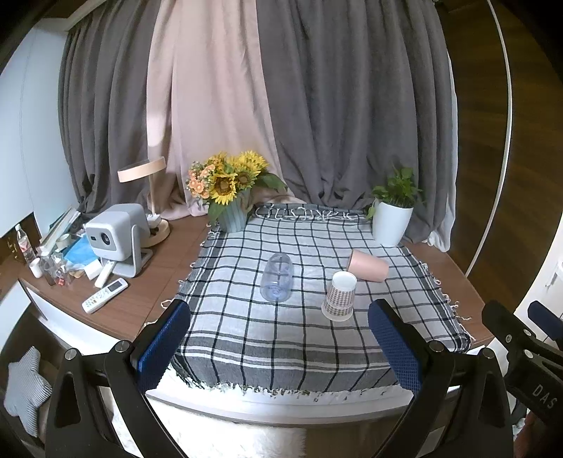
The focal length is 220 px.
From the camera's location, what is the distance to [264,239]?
0.71 metres

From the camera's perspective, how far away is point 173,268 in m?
0.58

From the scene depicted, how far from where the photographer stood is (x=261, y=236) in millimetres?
730

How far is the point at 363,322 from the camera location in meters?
0.42

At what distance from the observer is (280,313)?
0.45 meters

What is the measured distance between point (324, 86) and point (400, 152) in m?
0.34

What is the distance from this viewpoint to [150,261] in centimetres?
60.1

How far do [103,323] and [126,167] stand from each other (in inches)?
20.41

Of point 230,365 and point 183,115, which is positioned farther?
point 183,115

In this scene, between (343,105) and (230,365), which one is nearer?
(230,365)

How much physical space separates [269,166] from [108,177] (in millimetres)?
799

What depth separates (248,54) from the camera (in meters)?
0.55

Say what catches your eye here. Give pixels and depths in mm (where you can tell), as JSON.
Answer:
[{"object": "pink cup", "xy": [368, 270], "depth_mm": 513}, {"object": "sunflower vase", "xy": [231, 197], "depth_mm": 594}, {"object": "clear plastic cup", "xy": [277, 277]}, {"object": "projector", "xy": [118, 234], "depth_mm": 446}, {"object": "patterned paper cup", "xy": [339, 296], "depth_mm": 408}, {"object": "white potted plant", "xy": [392, 215], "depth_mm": 622}]

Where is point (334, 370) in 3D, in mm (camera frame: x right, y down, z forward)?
(105, 245, 343)

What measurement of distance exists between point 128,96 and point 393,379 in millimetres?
1264

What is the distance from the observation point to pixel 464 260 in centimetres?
55.0

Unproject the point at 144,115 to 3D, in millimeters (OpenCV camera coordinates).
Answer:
(-550, -505, 650)

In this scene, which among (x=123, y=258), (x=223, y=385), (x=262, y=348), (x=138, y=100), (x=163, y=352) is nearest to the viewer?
(x=163, y=352)
